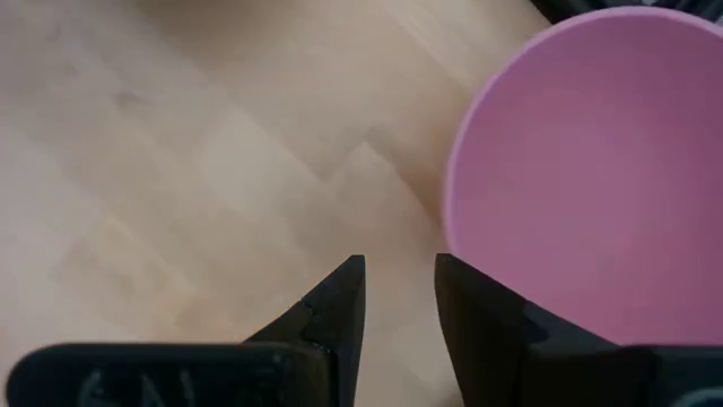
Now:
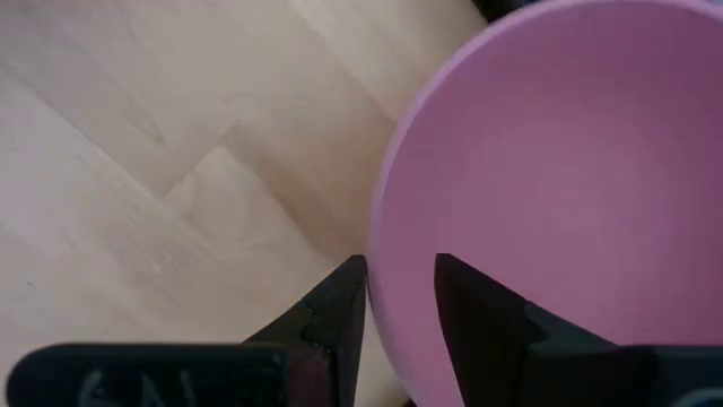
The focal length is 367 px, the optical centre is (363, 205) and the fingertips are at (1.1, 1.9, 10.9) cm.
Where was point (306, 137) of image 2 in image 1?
[425, 131]
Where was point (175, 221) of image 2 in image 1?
[338, 206]
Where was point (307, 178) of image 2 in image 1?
[427, 164]
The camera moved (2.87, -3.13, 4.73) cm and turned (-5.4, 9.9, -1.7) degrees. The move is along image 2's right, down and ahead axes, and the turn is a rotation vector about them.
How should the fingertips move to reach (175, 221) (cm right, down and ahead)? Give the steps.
Same point in image 1: (338, 206)
Lens distortion: small
Without the rotation = (338, 206) rotated by (5.4, -9.9, 1.7) degrees = (273, 169)
Shift in x = 273 - 175 = 98 px
Pixels from centre = 273 - 363 = -90 px
Depth = (focal length * move right - pixels from centre * move ahead) / shift = (367 * 2.87 - (-90) * 4.73) / 98 = (1053.29 - (-425.7)) / 98 = 1478.99 / 98 = 15.1 cm
Right of the camera = (x - centre x) * depth / focal length = (175 - 363) * 15.1 / 367 = -7.7 cm
Down from the camera = (y - centre y) * depth / focal length = (221 - 205) * 15.1 / 367 = 0.7 cm
From the fingertips = (right, down, depth) - fingertips = (-7.7, 0.7, 15.1) - (1.1, 1.9, 10.9) = (-8.8, -1.2, 4.2) cm
Would the fingertips close on that exact spot? no
